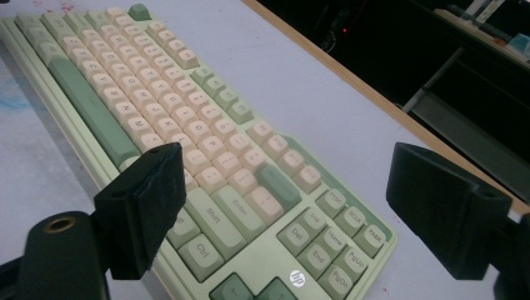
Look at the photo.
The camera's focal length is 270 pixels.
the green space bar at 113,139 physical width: 1.7cm
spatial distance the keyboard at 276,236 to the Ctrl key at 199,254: 5.4cm
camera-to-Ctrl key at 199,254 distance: 15.4cm
